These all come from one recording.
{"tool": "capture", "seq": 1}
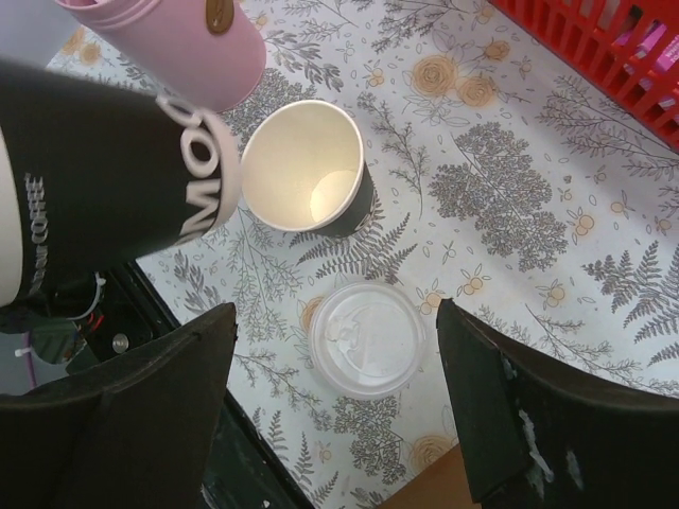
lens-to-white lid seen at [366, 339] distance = 33.7 centimeters.
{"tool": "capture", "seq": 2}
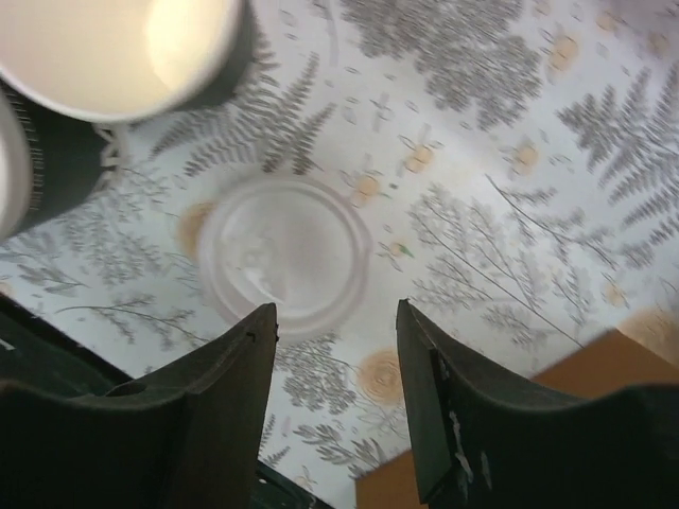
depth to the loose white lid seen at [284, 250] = 23.4 centimeters.
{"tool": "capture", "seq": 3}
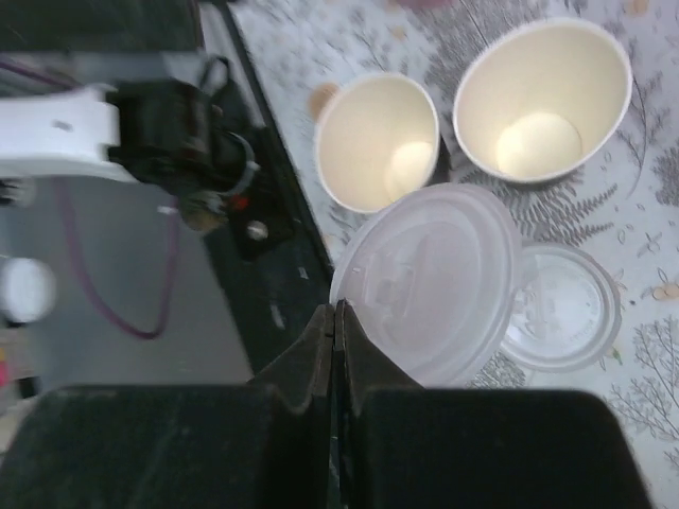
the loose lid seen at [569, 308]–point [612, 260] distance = 4.9 centimeters.
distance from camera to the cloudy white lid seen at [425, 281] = 15.2 centimeters.
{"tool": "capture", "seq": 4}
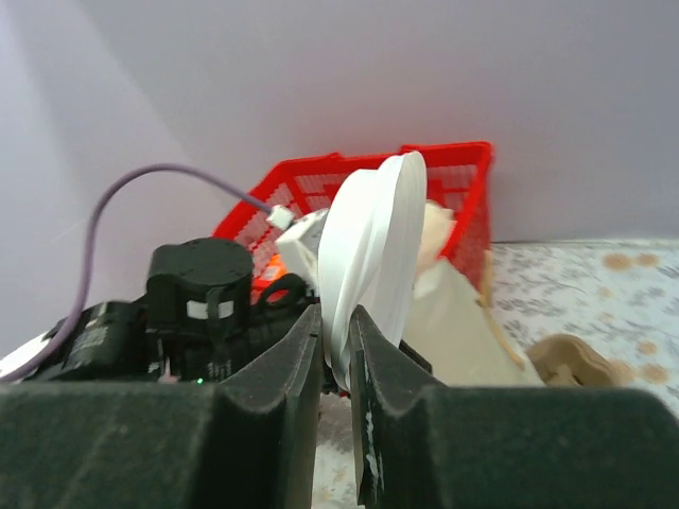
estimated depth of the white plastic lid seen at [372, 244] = 12.8 centimeters.
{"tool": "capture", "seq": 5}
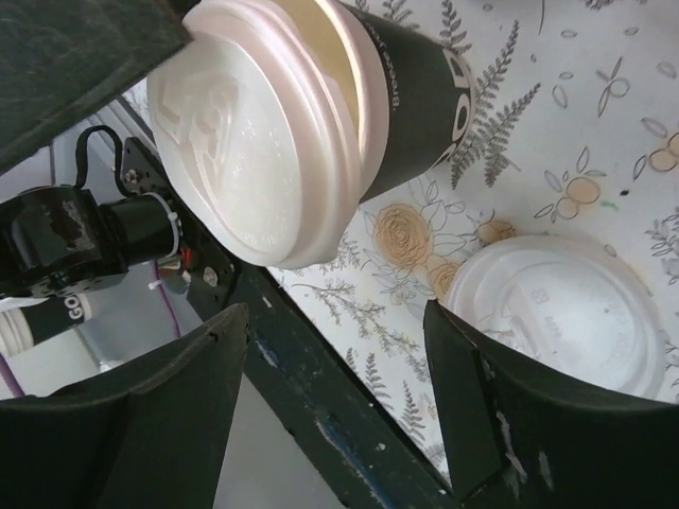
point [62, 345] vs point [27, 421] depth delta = 77.1 centimeters.
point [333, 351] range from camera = 32.5 centimeters.
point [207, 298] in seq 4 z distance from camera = 26.7 centimeters.
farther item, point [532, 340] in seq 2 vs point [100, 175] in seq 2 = Point [532, 340] in seq 2.
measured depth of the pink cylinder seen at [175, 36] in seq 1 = 32.0 centimeters.
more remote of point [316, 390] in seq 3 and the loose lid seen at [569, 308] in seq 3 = The loose lid seen at [569, 308] in seq 3.
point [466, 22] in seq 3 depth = 35.8 centimeters.
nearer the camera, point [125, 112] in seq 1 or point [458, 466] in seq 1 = Point [125, 112] in seq 1.
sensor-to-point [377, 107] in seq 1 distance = 38.0 centimeters.
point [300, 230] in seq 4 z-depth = 34.8 centimeters.
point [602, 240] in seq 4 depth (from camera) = 70.5 centimeters.
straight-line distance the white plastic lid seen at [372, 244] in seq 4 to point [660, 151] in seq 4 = 63.6 centimeters.
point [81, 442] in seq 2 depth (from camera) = 4.3 centimeters.
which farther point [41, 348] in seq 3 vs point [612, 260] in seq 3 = Point [41, 348] in seq 3.
